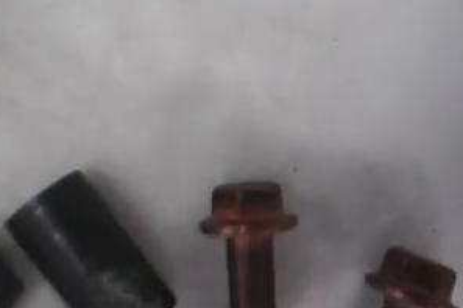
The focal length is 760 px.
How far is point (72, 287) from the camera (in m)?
0.150
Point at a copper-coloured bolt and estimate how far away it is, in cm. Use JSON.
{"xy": [251, 280], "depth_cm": 15.8}
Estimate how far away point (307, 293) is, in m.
0.171
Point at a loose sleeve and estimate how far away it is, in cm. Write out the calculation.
Pixel: (80, 238)
Endpoints: (59, 294), (132, 237)
Size in the image = sqrt((132 - 59)**2 + (294 - 237)**2) = 93 px
Physical size ~ 1.8 cm
Depth = focal length * physical size / size in the image = 760 * 1.8 / 93 = 14.7 cm
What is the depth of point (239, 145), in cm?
17.1
